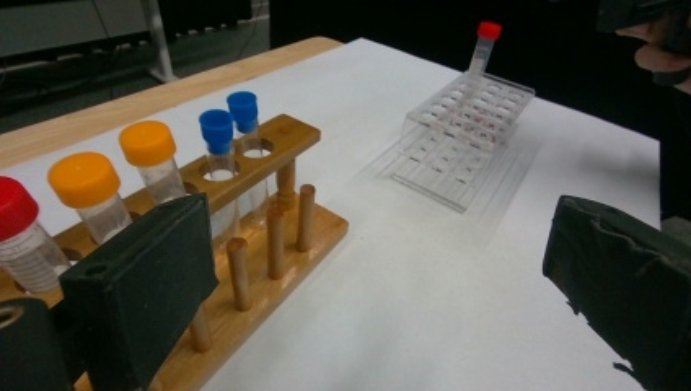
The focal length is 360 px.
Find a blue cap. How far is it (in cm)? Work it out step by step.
Location: (214, 118)
Edge pixels: (215, 109), (215, 153)
Size in pixels = 153 - 109 = 44 px
Real size ~ 2.2 cm
Depth = focal length * real size / size in pixels = 360 * 2.2 / 44 = 18.0 cm
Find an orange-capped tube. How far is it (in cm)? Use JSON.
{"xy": [82, 175], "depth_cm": 13.0}
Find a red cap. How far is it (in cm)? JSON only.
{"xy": [18, 202], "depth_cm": 11.2}
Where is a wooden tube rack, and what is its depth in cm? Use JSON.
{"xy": [289, 136], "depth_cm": 23.7}
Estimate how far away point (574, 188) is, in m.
0.377
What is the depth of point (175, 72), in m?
1.837
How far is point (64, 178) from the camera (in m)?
0.128
